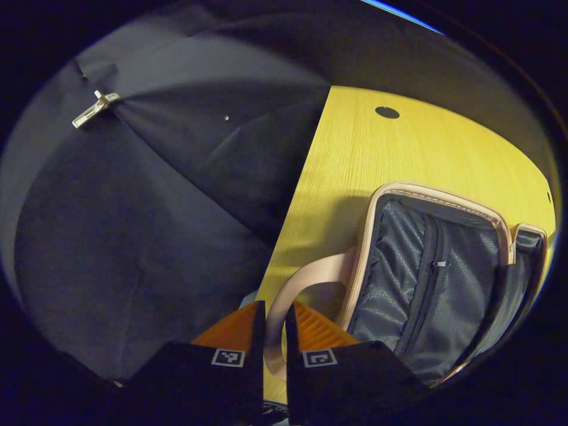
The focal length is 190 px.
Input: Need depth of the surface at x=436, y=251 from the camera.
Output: About 15.7 centimetres.
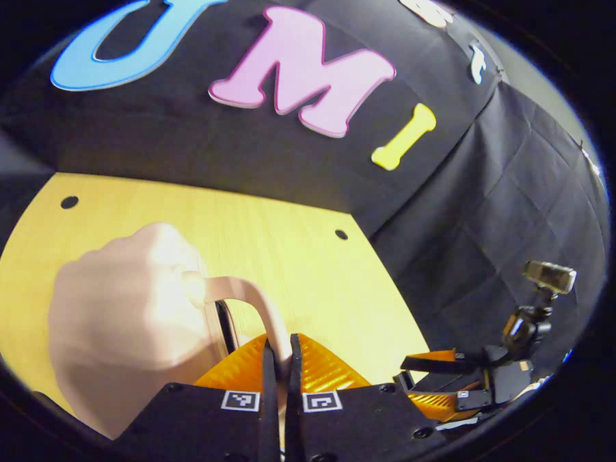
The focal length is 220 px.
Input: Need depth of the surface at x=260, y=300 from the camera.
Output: About 12.4 centimetres.
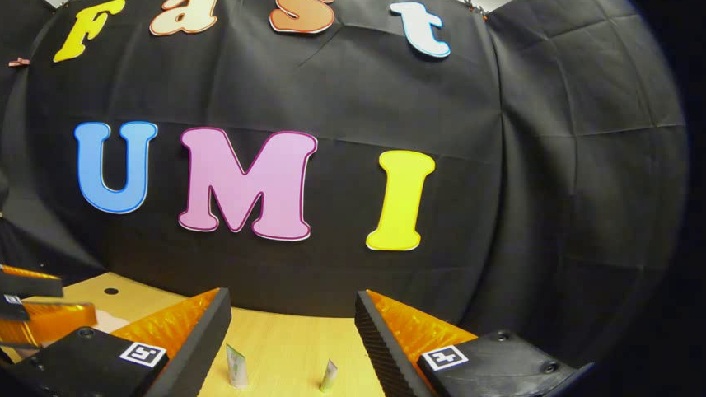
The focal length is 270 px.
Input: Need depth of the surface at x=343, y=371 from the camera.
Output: About 52.6 centimetres.
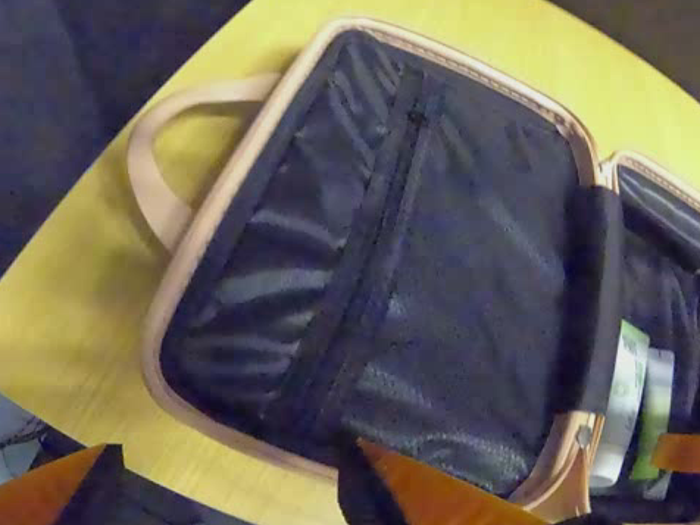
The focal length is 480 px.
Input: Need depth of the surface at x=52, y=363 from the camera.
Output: About 22.4 centimetres.
